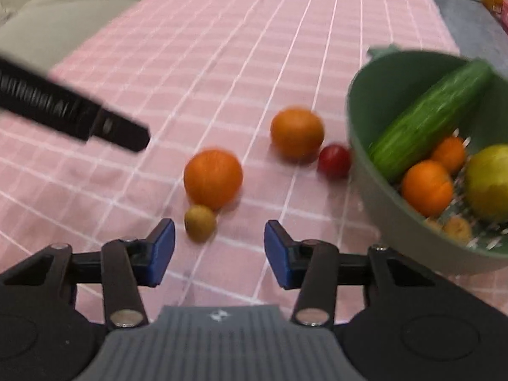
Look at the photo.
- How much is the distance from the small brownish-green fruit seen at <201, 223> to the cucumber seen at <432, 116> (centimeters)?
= 19.2
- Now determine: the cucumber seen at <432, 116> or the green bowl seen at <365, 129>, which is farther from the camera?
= green bowl
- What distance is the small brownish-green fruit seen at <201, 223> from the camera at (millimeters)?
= 222
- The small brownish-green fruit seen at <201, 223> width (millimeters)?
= 27
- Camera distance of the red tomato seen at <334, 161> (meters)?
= 0.241
